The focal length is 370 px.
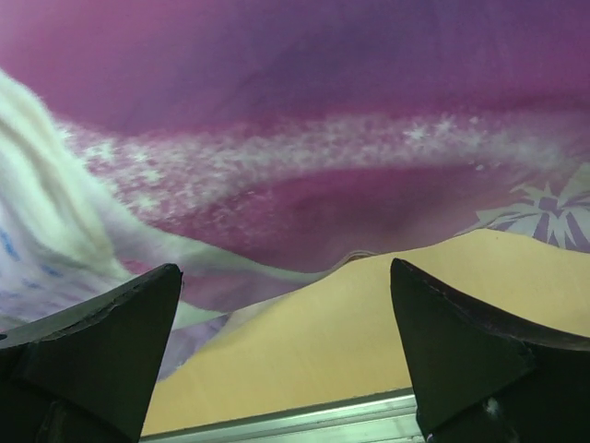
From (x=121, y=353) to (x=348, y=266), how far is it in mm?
235

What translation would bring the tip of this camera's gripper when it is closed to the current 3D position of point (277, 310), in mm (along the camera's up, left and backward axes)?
(-63, 13, -199)

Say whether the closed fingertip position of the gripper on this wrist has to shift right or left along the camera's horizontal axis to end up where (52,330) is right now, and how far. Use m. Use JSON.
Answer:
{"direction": "left", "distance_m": 0.050}

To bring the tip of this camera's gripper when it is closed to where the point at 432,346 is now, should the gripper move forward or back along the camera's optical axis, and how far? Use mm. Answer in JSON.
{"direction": "back", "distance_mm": 44}

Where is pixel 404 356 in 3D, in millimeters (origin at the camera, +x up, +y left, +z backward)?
(-115, -94, -316)

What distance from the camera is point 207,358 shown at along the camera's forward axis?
1.273ft

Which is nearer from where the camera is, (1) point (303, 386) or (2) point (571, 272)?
(2) point (571, 272)

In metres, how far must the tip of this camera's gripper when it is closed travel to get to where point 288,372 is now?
0.245

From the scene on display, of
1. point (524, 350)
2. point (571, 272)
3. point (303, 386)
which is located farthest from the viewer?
point (303, 386)

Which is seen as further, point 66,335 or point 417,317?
point 417,317

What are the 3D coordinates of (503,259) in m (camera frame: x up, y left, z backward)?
(-0.027, -0.157, -0.274)

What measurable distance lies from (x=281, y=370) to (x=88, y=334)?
0.302 meters

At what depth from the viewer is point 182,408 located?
417 millimetres

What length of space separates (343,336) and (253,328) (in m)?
0.090

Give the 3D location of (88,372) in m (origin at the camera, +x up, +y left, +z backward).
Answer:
(-0.035, 0.049, -0.085)

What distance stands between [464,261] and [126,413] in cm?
25.6

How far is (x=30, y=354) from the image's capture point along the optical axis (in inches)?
2.64

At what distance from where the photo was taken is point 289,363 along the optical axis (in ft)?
1.166

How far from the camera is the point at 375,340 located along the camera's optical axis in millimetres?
321

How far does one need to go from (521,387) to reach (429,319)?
4.5cm

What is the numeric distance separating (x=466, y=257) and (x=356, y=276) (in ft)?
0.294

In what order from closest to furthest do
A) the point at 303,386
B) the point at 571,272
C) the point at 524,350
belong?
1. the point at 524,350
2. the point at 571,272
3. the point at 303,386

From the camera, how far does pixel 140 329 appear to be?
0.113 metres

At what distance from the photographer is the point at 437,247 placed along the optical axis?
28.9 cm

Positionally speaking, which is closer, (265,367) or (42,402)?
(42,402)

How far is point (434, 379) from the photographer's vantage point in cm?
10.4

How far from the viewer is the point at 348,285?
31.9cm
